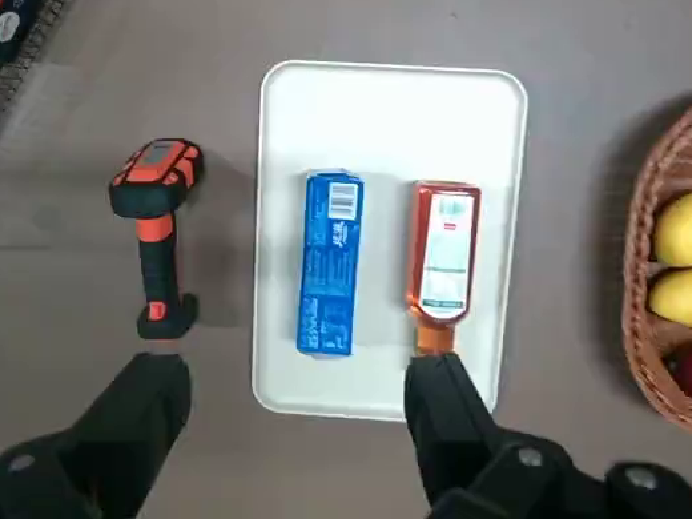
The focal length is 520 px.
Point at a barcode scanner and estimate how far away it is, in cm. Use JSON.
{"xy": [163, 172], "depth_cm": 45.6}
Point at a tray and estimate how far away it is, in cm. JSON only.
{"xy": [397, 125], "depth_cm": 52.2}
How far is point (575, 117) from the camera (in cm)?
51.2
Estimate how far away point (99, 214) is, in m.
0.555
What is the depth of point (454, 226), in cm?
47.3
